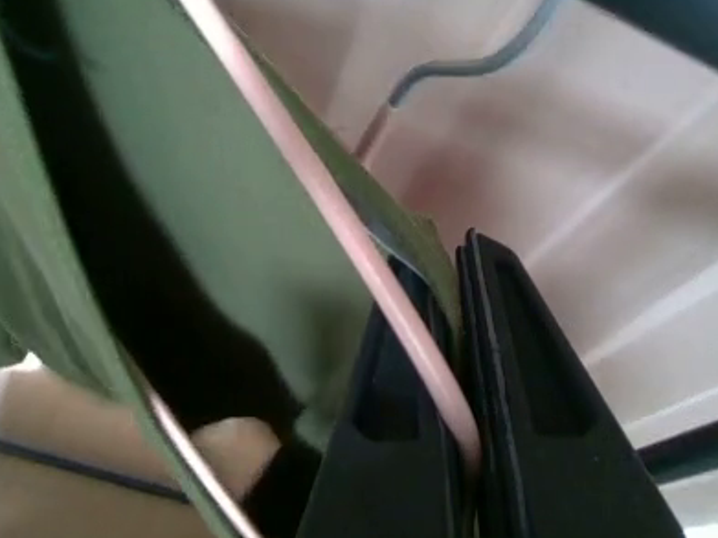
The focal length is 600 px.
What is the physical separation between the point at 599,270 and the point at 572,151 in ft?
0.580

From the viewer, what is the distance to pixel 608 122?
0.422m

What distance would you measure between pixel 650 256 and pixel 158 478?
0.821 m

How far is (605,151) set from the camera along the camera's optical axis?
0.447 m

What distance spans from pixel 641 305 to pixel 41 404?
896 millimetres

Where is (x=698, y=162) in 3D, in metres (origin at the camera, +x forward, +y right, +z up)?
(0.441, 0.262, 0.083)

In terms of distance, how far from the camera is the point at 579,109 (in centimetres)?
41.7

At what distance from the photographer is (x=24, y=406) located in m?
0.965

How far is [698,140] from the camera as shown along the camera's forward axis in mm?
423

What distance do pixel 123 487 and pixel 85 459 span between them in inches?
2.90

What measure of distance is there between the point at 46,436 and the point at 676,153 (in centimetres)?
95.8

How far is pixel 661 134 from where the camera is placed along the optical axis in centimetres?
42.3

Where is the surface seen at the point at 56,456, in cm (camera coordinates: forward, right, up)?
(94.8, -46.5, -28.9)

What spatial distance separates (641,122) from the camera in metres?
0.416

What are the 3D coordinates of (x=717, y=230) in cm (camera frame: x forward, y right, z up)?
(50.7, 31.9, 3.5)

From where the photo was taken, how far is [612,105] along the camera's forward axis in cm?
41.0

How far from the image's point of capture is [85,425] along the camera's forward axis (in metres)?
0.980

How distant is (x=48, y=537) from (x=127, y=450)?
0.511 ft
